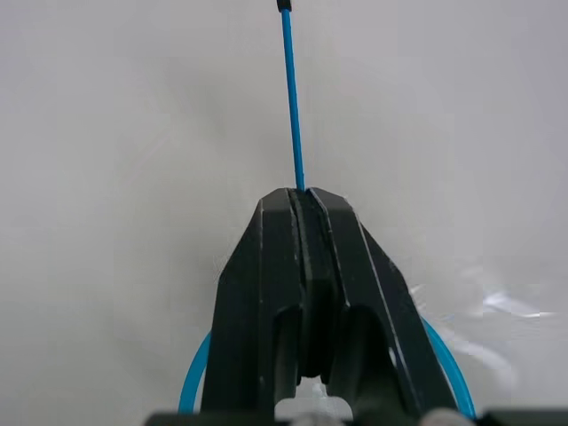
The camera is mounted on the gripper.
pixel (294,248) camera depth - 6.5 centimeters
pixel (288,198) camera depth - 7.9 centimeters
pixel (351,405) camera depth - 6.4 centimeters
